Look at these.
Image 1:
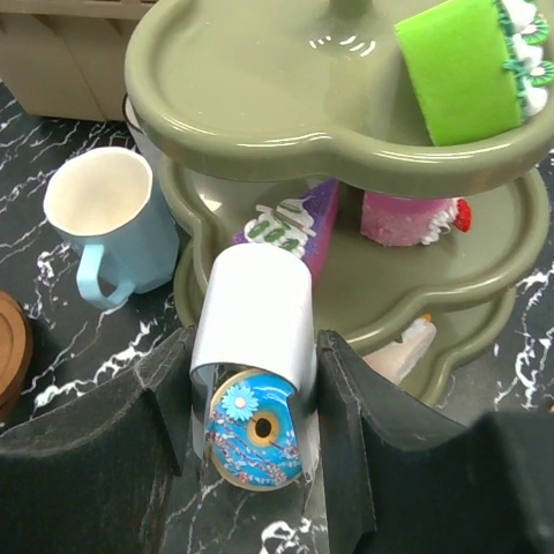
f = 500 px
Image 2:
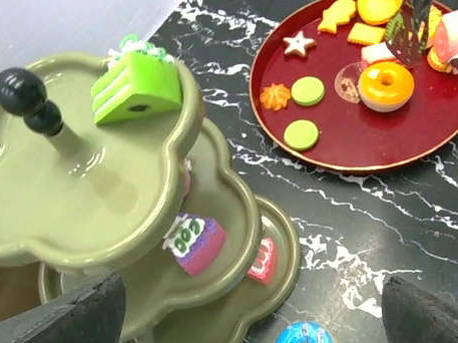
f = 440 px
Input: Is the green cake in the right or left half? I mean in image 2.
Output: left
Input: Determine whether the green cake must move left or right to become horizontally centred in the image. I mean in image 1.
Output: left
